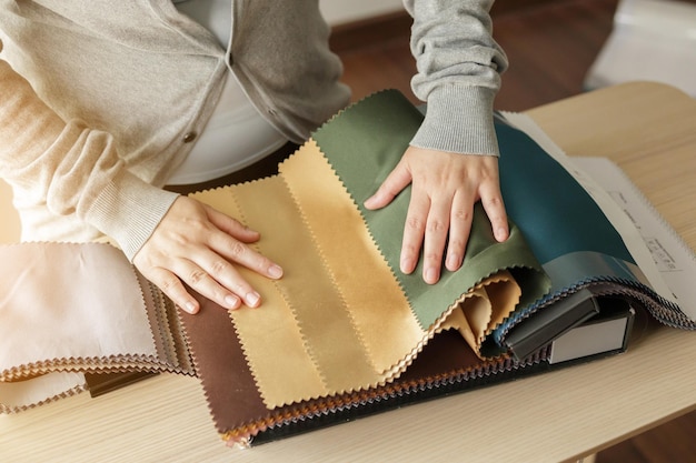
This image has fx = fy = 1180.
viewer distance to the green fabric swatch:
1.47 meters.
